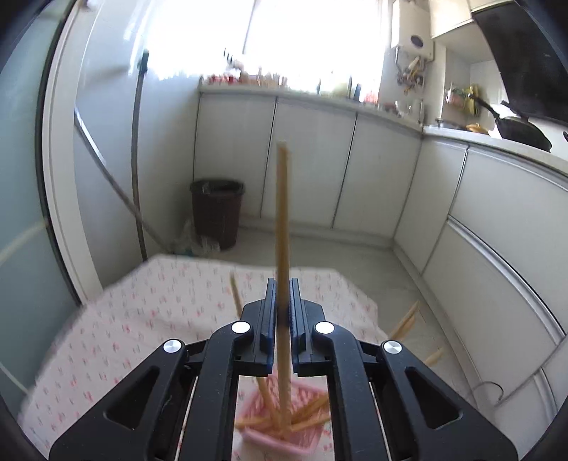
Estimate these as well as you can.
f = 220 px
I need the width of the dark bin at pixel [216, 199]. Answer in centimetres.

21.5 cm

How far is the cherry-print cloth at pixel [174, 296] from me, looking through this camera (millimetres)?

378 mm

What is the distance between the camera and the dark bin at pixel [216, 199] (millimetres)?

862 mm

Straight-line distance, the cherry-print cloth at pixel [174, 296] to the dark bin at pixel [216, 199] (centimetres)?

55.3 cm

